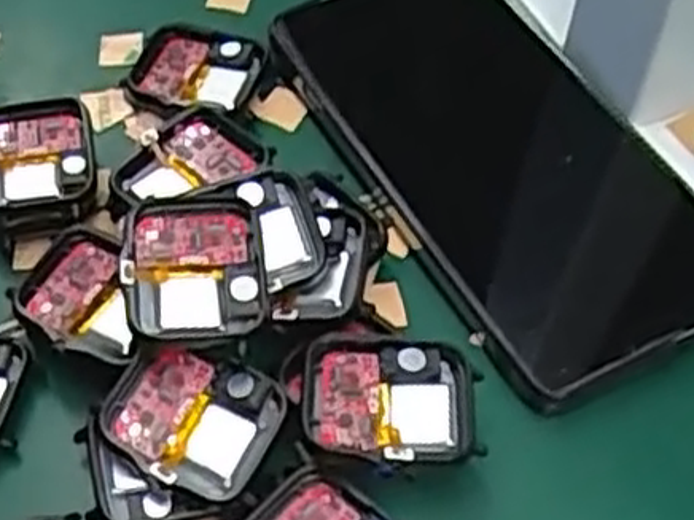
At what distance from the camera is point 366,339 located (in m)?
0.29

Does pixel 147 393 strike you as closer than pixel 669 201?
Yes

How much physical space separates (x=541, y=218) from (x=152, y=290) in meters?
0.19

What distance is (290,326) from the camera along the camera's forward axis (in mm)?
295

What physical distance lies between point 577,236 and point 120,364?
0.658 ft

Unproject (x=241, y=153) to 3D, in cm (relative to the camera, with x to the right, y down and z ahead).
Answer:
(-3.3, -3.3, 33.2)

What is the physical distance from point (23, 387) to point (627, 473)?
164 millimetres

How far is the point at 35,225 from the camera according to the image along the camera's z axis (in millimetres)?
321

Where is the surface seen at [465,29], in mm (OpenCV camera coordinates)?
(41, -82, 391)

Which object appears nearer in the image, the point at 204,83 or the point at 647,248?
the point at 204,83

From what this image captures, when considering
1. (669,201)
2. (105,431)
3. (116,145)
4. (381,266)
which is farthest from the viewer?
(669,201)

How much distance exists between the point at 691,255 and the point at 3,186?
0.864ft

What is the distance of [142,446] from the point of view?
0.901 feet

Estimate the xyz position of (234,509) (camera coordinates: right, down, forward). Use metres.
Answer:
(-0.028, 0.063, 0.274)

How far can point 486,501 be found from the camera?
0.29m

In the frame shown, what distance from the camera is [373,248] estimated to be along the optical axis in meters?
0.32

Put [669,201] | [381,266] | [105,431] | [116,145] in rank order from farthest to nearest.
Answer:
[669,201]
[116,145]
[381,266]
[105,431]

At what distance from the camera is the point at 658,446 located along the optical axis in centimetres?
30.1

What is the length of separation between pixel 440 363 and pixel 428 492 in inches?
1.32

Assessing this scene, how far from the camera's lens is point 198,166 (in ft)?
1.09

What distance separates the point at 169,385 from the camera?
0.929ft

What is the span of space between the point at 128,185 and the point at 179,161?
0.73 inches

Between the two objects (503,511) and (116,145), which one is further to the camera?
(116,145)
